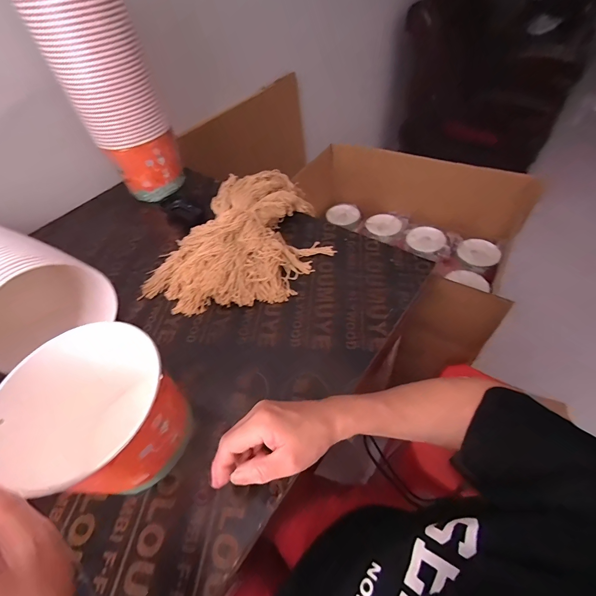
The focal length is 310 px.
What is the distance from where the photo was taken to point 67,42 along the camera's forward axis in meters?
0.537

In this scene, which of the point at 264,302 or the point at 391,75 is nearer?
the point at 264,302

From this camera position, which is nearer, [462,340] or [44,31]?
[44,31]

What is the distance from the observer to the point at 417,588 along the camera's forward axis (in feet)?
0.759

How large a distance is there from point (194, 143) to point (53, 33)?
52.6cm

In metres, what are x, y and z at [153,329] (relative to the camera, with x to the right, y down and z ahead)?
(-0.238, 0.051, 0.508)

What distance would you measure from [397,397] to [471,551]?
0.468ft

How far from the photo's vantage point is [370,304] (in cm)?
49.3

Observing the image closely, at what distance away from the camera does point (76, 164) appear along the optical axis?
0.706m

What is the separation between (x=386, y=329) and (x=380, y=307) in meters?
0.037

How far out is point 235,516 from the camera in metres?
0.333

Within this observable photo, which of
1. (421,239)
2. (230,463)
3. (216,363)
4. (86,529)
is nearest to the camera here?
(230,463)

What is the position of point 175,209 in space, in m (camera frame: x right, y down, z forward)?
(-0.279, -0.202, 0.706)

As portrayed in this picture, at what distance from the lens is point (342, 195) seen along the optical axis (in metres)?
1.431

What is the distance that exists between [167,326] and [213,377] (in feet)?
0.430

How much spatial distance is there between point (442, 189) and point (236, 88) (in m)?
0.780

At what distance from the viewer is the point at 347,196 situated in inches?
55.93

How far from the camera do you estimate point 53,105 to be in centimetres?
63.5

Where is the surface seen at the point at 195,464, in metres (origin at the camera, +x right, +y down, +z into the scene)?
(-0.122, 0.199, 0.369)

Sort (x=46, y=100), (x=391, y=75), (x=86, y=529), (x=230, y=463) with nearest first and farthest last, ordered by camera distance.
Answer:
(x=230, y=463) < (x=86, y=529) < (x=46, y=100) < (x=391, y=75)

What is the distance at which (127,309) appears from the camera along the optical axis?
54.8 cm

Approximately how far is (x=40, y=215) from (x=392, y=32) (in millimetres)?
2032

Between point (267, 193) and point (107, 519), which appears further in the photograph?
point (267, 193)
